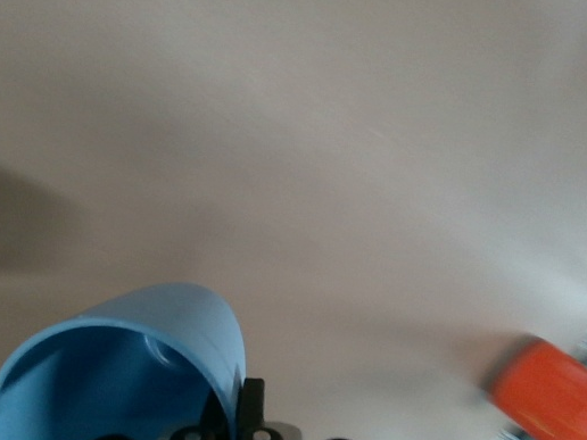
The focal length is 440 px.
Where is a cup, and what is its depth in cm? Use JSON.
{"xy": [115, 371], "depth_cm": 20.1}
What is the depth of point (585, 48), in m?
0.489
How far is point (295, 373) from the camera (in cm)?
52.2
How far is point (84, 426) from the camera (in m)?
0.170
